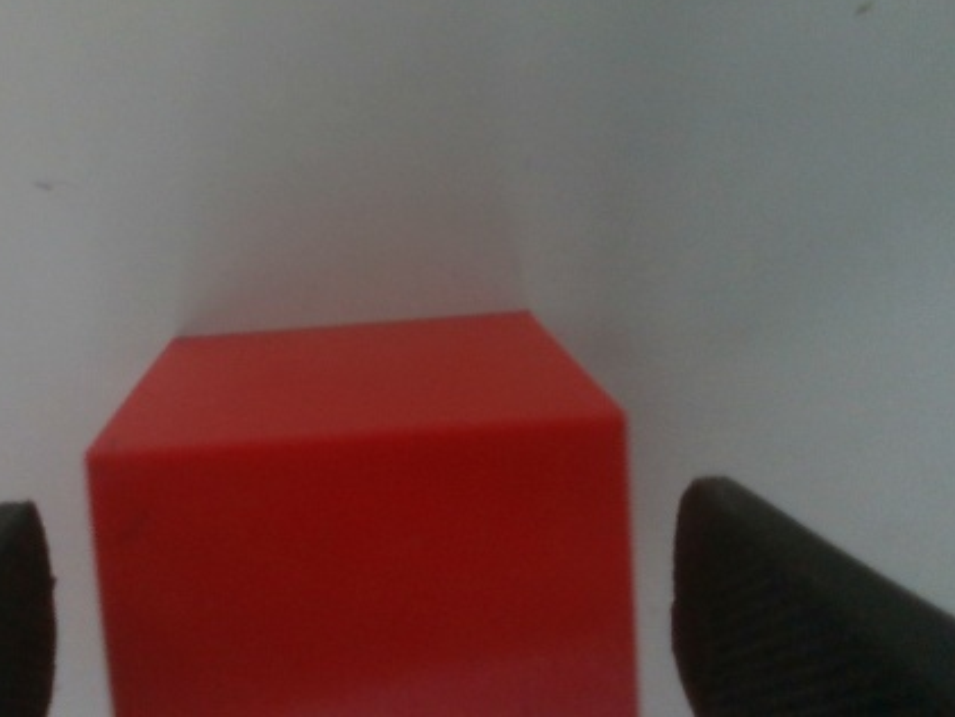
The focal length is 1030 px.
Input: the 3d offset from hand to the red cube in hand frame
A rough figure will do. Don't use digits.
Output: left by zero centimetres, up by two centimetres and back by two centimetres
